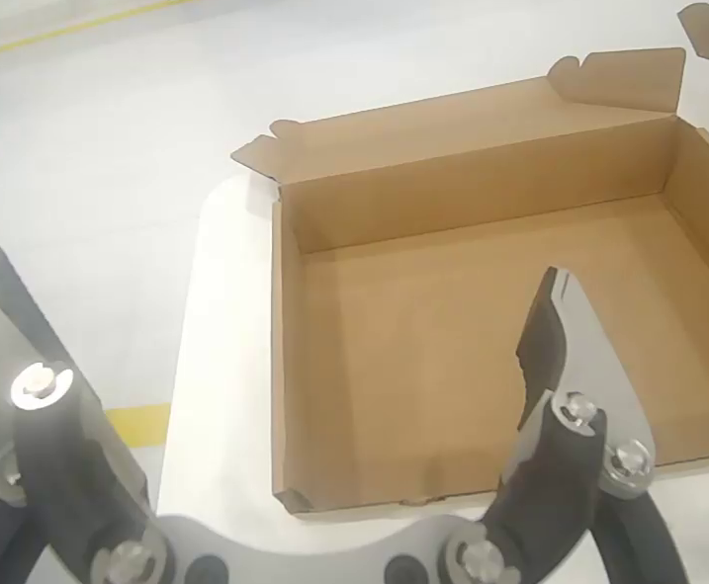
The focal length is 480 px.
[request] Say the depth of the point at <487, 442>. A rough figure will do. Tell me briefly.
[reply] That's 1 foot.
[request] Give the depth of the point at <509, 4> relative to the camera. A rough figure will do. Tell me briefly.
[reply] The depth is 7 feet.
[request] Tell me how far it is between the point at <604, 283> and the point at <509, 4>. A rough figure will do. Tell me briefly.
[reply] 7 feet
[request] How much distance separates the camera from the point at <42, 209>? A rough figure will do. Tell me briefly.
[reply] The depth is 6 feet.
[request] Looking at this photo, what's the depth of the point at <125, 303>? A rough figure will do. Tell me briefly.
[reply] That's 5 feet.
[request] What depth does the camera see the point at <236, 51> at? A rough figure will do. Tell me briefly.
[reply] Approximately 7 feet.
[request] How much distance lies between the point at <125, 303> and the point at <487, 442>, point to point? A rough figure will do. Tell me briefly.
[reply] Around 4 feet, point to point.
